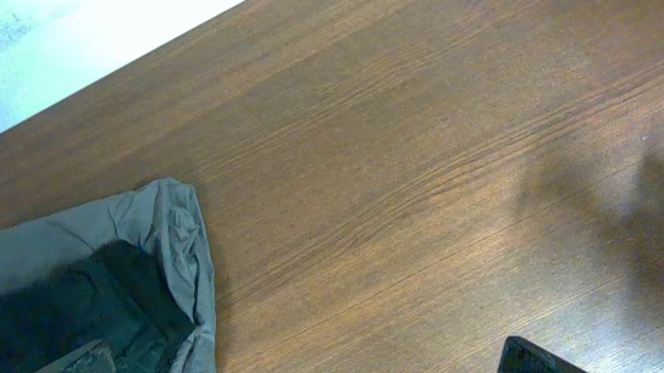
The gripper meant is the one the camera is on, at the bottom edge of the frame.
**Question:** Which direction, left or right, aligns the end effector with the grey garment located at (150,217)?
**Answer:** Left.

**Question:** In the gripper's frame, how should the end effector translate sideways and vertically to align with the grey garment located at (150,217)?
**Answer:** Left: 0.198 metres; down: 0.140 metres.

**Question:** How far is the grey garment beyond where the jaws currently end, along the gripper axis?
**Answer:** 0.368 metres.

